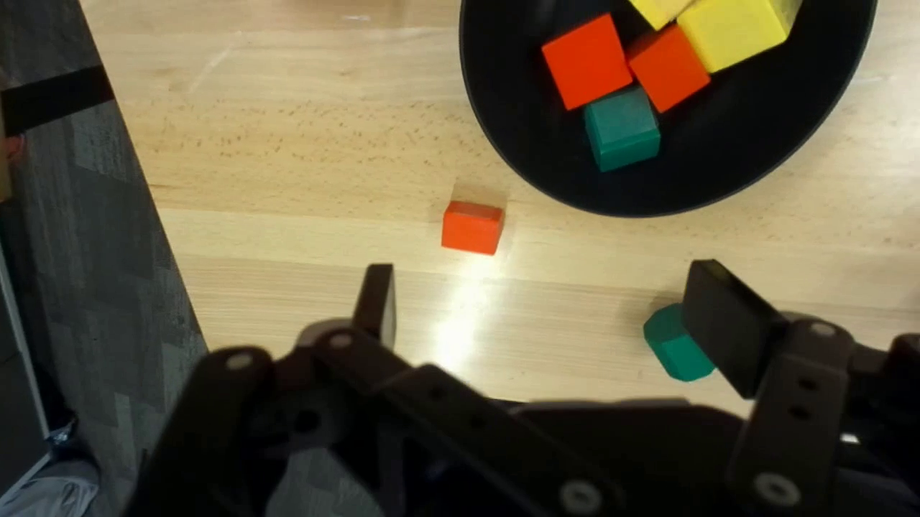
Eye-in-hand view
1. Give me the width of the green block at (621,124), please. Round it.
3 cm
